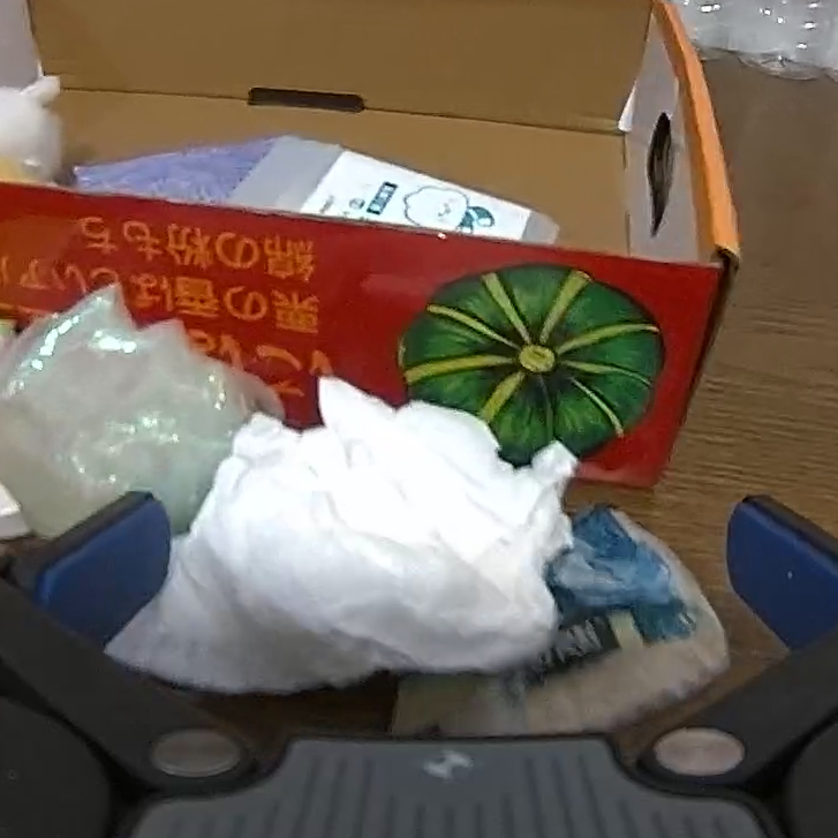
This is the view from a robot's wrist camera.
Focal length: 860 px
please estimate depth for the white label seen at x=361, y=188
233 mm
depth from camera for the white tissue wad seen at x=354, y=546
141 mm
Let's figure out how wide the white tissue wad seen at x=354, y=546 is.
67 mm
